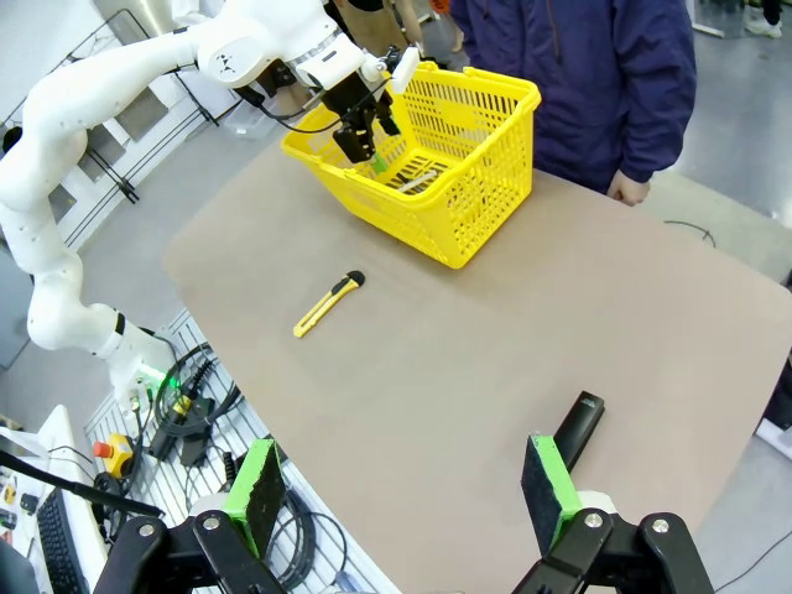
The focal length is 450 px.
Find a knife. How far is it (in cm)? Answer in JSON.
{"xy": [328, 306], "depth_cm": 70.7}
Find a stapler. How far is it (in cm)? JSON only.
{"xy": [576, 427], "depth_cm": 43.9}
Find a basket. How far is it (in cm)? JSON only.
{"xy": [482, 186], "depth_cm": 56.3}
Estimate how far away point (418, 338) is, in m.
0.62
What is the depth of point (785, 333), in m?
0.41
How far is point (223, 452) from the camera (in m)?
0.82
